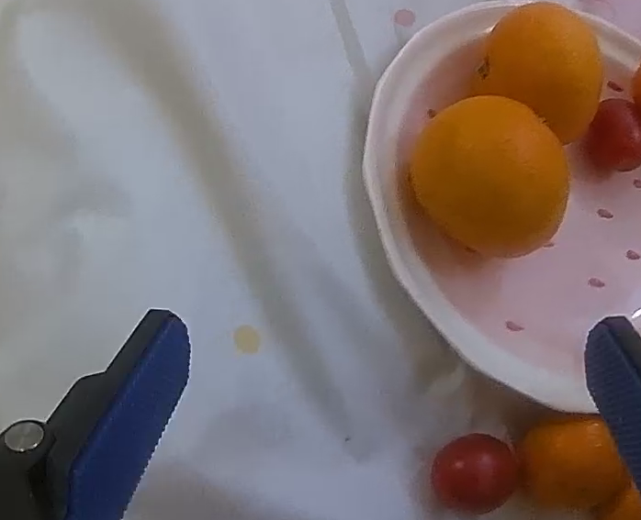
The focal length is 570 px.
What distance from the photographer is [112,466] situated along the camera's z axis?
0.083 metres

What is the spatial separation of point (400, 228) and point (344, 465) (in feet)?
0.290

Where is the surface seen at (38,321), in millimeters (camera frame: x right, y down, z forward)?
(-101, 25, 184)

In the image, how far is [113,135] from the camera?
0.652 feet

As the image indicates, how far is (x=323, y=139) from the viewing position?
0.712 feet

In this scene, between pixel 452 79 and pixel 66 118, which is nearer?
pixel 66 118

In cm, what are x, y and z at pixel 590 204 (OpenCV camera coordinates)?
(12.6, -2.3, 24.3)

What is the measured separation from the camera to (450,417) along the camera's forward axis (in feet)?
0.670

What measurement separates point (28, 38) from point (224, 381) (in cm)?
16.4

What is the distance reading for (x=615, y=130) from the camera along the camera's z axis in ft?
0.759

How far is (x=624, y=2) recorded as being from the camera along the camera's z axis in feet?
0.890

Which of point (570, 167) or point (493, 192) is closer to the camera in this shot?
point (493, 192)

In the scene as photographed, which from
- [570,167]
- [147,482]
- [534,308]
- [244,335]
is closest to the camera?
[147,482]

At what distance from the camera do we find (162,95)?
0.203 meters

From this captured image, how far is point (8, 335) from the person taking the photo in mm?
187

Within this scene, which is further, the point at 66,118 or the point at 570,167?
the point at 570,167

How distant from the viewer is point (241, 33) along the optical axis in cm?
21.6

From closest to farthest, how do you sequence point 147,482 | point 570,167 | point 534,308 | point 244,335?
point 147,482 → point 244,335 → point 534,308 → point 570,167

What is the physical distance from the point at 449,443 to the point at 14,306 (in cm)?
16.5

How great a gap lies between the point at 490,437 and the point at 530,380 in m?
0.026

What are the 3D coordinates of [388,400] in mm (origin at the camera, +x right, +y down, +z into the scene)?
(24, 51, 200)

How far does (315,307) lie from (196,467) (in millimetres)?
70

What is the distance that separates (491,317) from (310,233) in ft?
0.256
